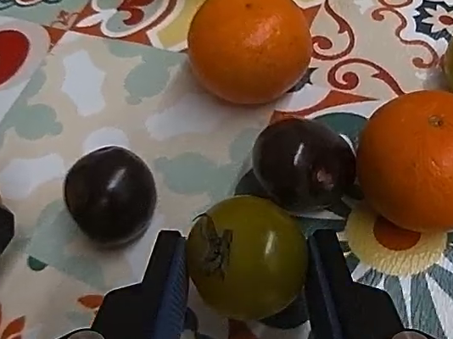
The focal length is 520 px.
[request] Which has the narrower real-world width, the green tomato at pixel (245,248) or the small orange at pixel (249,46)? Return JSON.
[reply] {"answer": "green tomato"}
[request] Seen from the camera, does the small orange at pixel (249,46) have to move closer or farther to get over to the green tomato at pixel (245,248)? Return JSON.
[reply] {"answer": "closer"}
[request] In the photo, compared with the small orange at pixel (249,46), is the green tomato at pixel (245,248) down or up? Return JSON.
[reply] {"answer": "down"}
